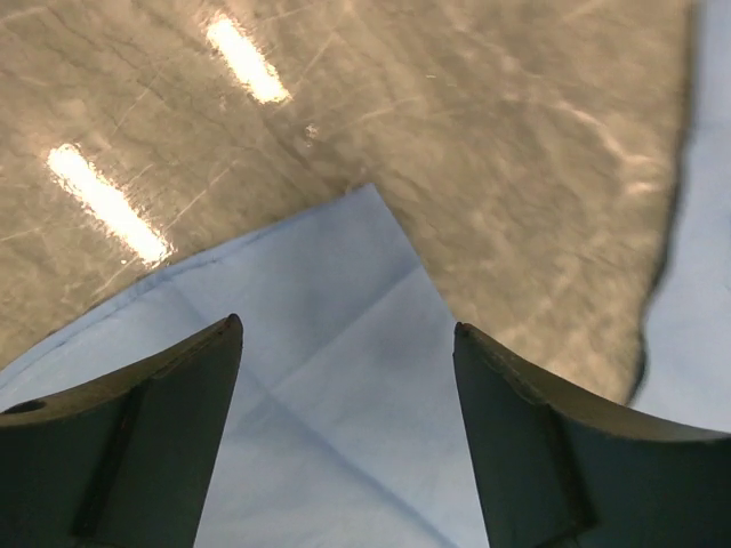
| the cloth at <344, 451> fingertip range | 13 centimetres |
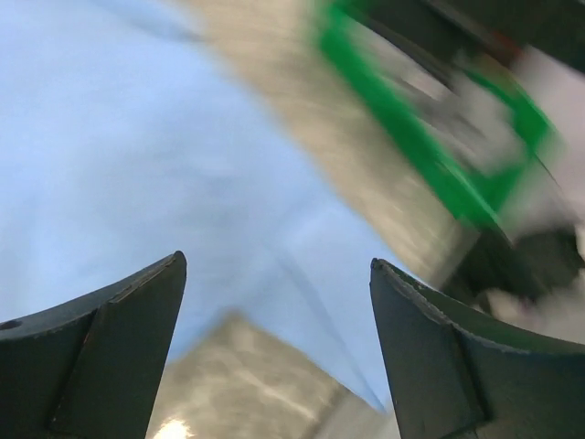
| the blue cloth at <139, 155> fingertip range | 28 centimetres |
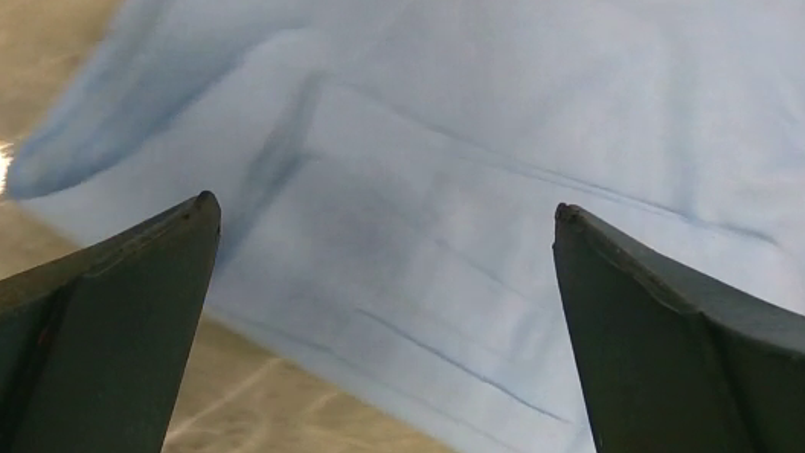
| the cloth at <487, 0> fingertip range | 14 centimetres |
